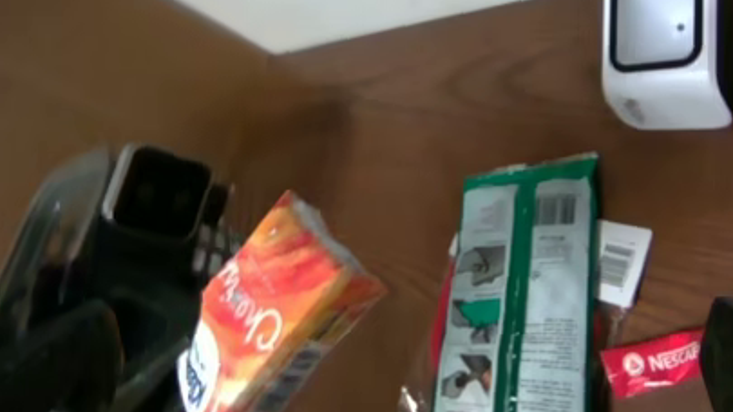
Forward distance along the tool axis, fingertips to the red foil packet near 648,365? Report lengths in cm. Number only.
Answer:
23.7
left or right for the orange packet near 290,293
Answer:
left
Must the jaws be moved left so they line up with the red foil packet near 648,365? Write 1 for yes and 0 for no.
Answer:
0
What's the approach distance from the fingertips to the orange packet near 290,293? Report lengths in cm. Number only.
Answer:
7.4
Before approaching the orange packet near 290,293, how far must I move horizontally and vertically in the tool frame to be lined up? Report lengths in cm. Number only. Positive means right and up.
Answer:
[-3.5, -5.0]
